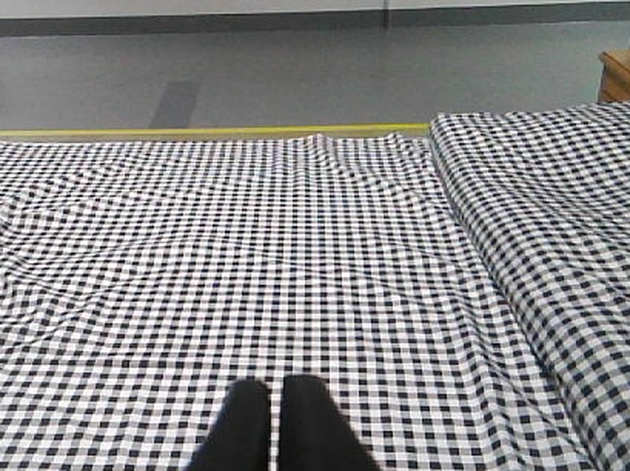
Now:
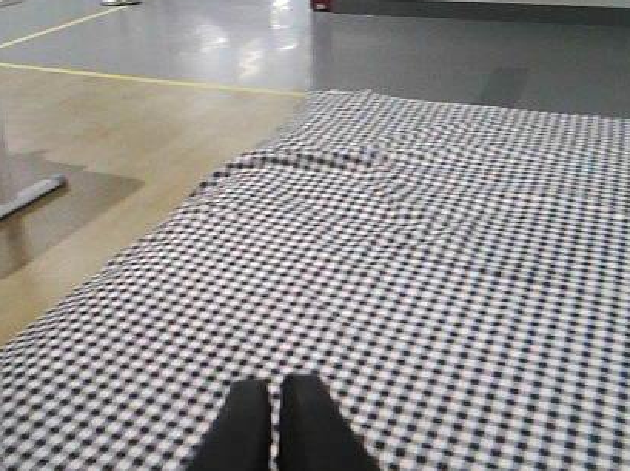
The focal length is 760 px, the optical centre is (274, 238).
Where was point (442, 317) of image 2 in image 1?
[53, 444]
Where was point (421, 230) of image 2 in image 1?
[39, 320]
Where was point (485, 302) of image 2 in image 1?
[107, 407]
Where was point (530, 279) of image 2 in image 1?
[162, 362]
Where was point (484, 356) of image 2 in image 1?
out of view
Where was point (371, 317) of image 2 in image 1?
out of view
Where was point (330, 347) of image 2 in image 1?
out of view
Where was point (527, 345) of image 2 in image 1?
[152, 460]
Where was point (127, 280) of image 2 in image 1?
out of view
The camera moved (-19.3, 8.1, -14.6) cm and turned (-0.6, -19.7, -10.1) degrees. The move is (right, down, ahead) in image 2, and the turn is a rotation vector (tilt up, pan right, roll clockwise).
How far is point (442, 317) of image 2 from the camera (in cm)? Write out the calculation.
Same point in image 1: (53, 444)
Lens distortion: small
With the camera's turn undone = (53, 444) rotated by (0.6, 19.7, 10.1) degrees = (289, 409)
Disparity in x = 289 − 442 = -153 px
Pixels from centre = 289 − 274 = 15 px
Depth = (focal length × move right − pixels from centre × move ahead) ÷ disparity = (760 × (-19.3) − 15 × (-14.6)) ÷ (-153) = (-14668 − (-219)) ÷ (-153) = -14449 ÷ (-153) = 94.4 cm
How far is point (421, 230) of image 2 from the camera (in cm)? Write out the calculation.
Same point in image 1: (39, 320)
Lens distortion: small
With the camera's turn undone = (39, 320) rotated by (0.6, 19.7, 10.1) degrees = (297, 290)
Disparity in x = 297 − 421 = -124 px
Pixels from centre = 297 − 274 = 23 px
Depth = (focal length × move right − pixels from centre × move ahead) ÷ disparity = (760 × (-19.3) − 23 × (-14.6)) ÷ (-124) = (-14668 − (-335.8)) ÷ (-124) = -14332.2 ÷ (-124) = 115.6 cm
